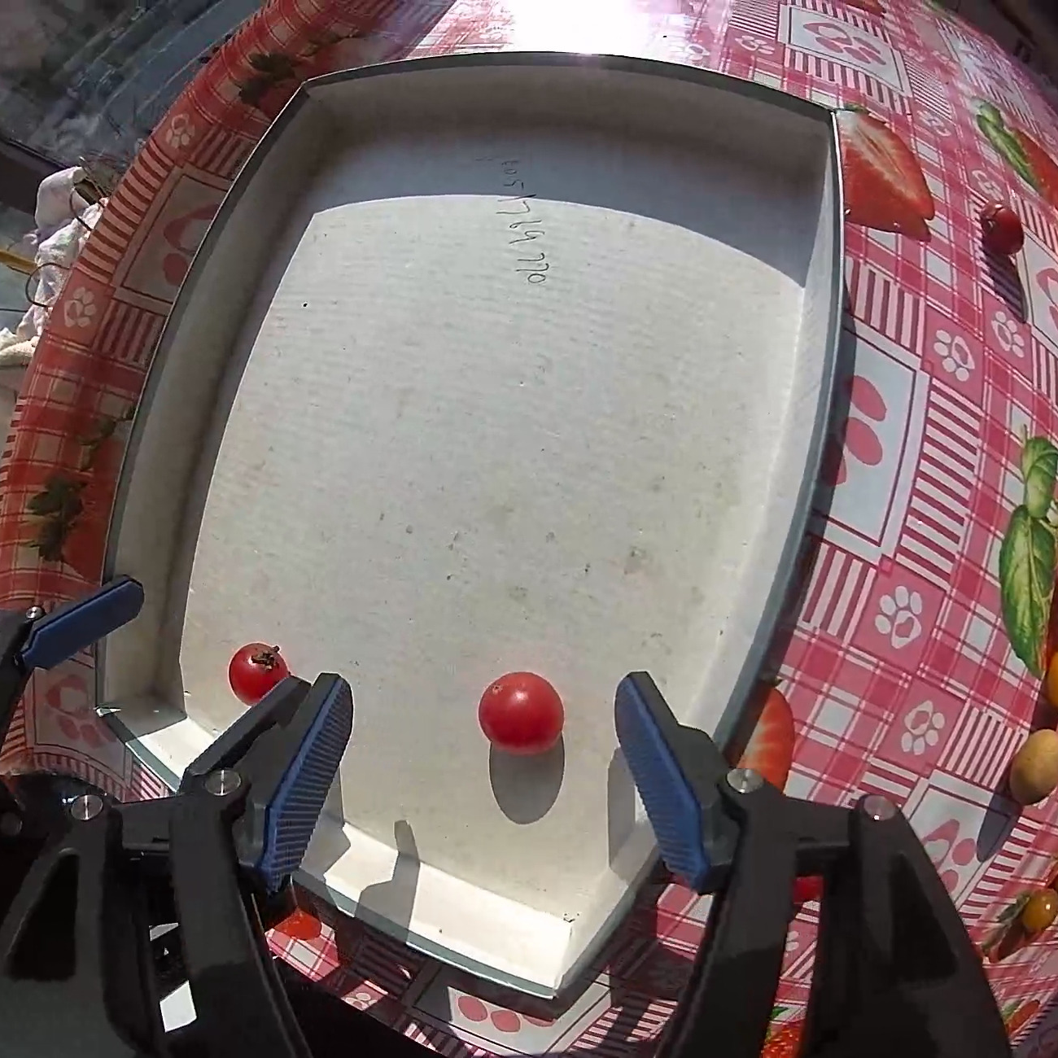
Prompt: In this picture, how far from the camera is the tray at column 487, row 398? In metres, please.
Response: 0.143 metres

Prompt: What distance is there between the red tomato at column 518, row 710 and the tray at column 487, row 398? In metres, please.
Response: 0.089 metres

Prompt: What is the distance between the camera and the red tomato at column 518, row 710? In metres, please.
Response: 0.124 metres

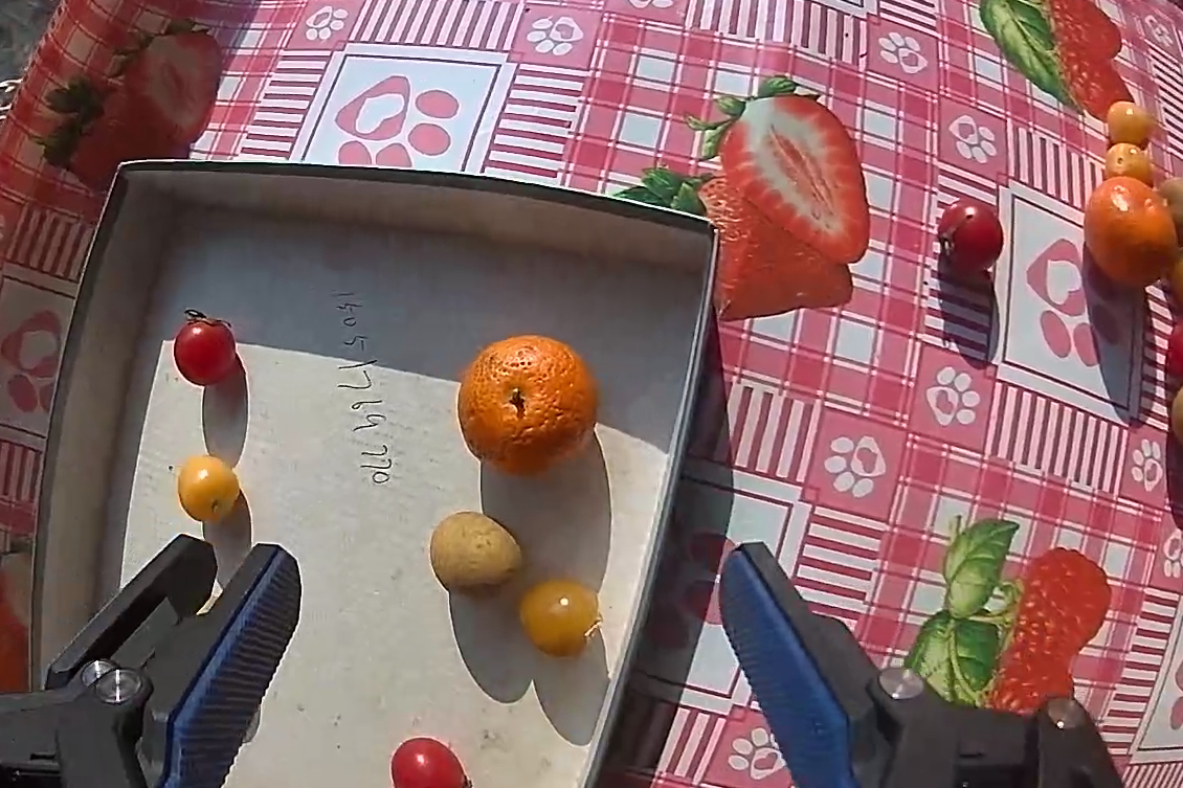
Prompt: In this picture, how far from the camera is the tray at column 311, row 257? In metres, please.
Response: 0.209 metres

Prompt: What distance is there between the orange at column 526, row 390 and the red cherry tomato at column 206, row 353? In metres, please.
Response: 0.113 metres

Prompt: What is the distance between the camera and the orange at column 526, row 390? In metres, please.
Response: 0.159 metres

